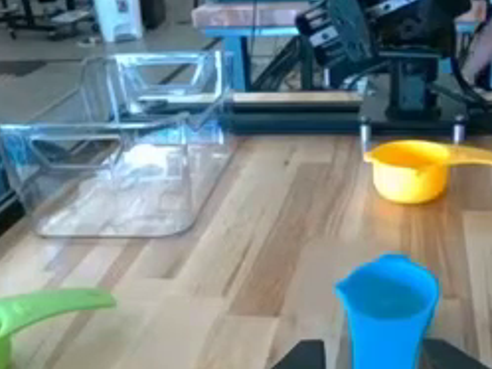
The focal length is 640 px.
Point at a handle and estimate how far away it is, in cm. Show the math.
Location: (32, 306)
Endpoints: (3, 316), (110, 295)
Span in pixels = √((110 − 3)² + (316 − 295)²) = 109 px
Physical span ≈ 7.0 cm
Depth = focal length × physical span ÷ span in pixels = 640 × 7.0 ÷ 109 = 41.1 cm
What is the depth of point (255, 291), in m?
0.475
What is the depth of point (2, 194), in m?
0.613
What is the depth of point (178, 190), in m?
0.550
